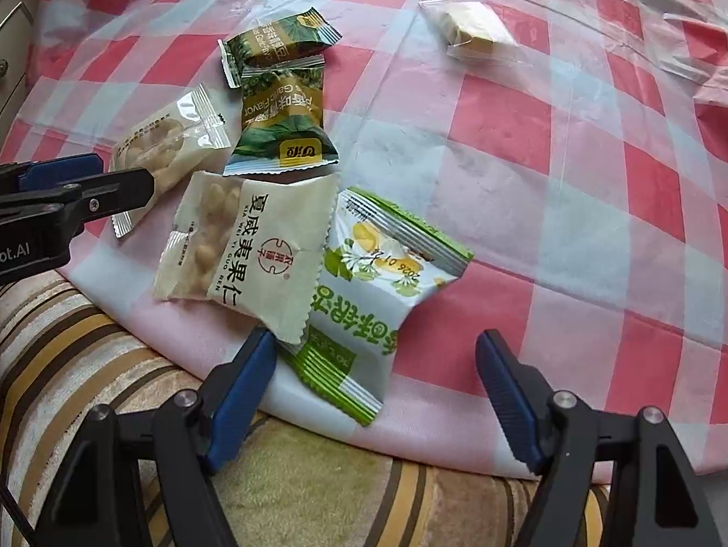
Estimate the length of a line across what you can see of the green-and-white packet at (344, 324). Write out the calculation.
Actual size ≈ 7.5 cm
Endpoints: (308, 385), (412, 215)
Size in the image = sqrt((412 - 308)^2 + (385 - 215)^2) = 199 px
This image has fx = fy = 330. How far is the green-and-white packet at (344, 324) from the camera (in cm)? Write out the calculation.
Depth = focal length * actual size / size in the image = 330 * 7.5 / 199 = 12.4 cm
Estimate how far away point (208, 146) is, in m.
0.142
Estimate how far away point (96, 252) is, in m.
0.138
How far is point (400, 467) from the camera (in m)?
0.105
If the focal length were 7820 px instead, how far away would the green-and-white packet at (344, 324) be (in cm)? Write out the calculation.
Depth = focal length * actual size / size in the image = 7820 * 7.5 / 199 = 294.7 cm
